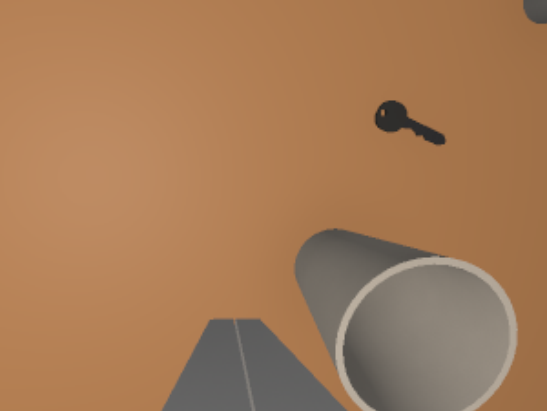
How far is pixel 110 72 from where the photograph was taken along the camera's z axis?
0.821 ft

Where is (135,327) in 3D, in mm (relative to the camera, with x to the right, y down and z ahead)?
(-92, 82, 274)

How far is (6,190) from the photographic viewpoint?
0.246 metres

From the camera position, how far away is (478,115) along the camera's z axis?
299 mm

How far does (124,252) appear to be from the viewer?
26.6 cm

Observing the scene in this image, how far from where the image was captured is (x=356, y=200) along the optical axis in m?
0.291

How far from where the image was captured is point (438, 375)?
211 mm

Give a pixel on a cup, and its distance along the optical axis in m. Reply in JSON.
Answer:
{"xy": [407, 326], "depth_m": 0.246}

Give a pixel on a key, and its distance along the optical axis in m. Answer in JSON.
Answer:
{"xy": [400, 121], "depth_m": 0.286}

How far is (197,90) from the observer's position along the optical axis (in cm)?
26.2

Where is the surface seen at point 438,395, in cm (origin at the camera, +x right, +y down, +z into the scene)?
(7.0, 8.4, 20.2)

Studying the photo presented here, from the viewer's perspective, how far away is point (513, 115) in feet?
0.994
